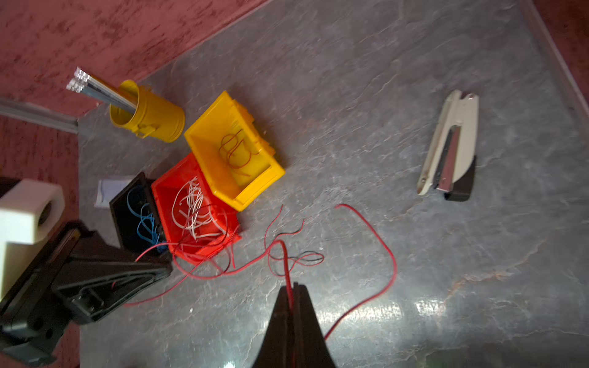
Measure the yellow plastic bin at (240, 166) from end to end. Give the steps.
Physical size ≈ 18.3 cm
Endpoints: (200, 117), (263, 190)
Size in the image = √((263 − 200)² + (190 − 117)²) = 96 px
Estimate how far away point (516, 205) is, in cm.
29.2
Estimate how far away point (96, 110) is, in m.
0.67
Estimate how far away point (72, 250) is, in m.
0.19
